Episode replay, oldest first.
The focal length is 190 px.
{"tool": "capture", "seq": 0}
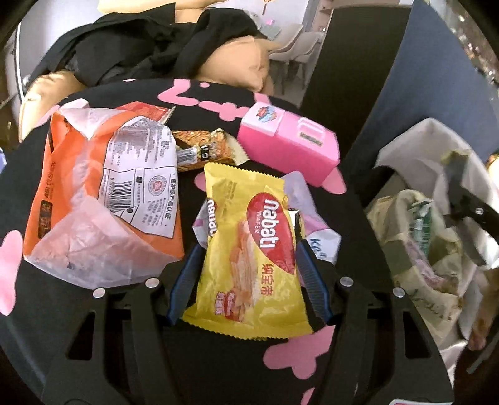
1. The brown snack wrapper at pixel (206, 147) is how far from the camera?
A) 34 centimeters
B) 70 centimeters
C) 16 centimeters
C
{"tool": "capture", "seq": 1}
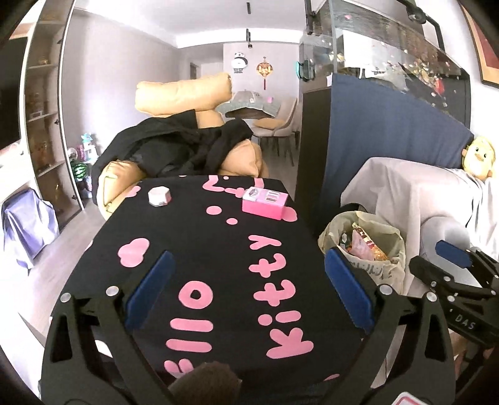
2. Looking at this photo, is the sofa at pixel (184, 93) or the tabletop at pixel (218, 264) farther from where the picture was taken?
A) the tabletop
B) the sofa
B
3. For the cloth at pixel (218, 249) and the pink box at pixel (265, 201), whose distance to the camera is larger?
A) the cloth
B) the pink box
B
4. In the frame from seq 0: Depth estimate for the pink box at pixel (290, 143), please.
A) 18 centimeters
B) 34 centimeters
A
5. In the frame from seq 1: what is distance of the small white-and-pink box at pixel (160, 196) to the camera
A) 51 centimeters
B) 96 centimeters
A
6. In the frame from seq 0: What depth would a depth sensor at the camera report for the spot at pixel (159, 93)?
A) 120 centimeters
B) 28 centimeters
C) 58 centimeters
B
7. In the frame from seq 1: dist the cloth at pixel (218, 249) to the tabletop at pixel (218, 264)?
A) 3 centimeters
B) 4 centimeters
B
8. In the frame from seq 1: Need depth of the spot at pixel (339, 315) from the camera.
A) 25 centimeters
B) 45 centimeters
A
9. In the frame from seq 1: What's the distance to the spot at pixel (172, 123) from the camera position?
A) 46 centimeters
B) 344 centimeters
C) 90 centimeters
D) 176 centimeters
C
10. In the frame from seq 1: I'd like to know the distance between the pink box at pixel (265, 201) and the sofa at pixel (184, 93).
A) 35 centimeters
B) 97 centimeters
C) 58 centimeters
B
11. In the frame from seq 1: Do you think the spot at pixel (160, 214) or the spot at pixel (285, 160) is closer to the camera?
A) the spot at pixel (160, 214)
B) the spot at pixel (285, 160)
A
